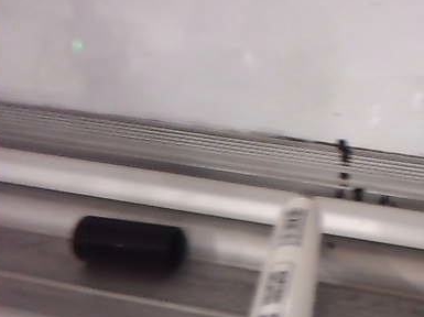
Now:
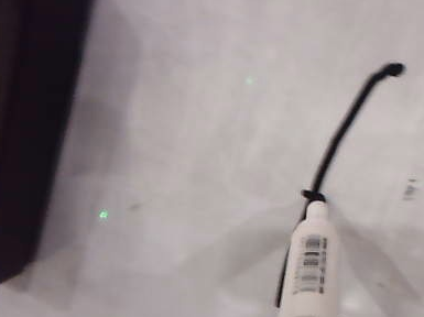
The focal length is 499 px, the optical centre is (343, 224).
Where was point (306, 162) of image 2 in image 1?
out of view
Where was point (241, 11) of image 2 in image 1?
out of view
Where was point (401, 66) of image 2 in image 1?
out of view
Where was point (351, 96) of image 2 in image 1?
out of view
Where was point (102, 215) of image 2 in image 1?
out of view
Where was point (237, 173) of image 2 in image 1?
out of view
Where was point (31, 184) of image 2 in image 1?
out of view
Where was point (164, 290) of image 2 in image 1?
out of view
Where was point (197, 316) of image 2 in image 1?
out of view
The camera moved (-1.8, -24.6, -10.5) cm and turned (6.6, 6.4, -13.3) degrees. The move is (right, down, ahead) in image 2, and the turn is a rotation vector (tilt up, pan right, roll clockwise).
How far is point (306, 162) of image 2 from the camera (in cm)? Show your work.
In image 1: out of view, so can't triangulate
Depth by eye ~ 16.6 cm
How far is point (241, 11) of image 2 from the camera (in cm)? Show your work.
In image 1: out of view, so can't triangulate
Depth by eye ~ 15.3 cm
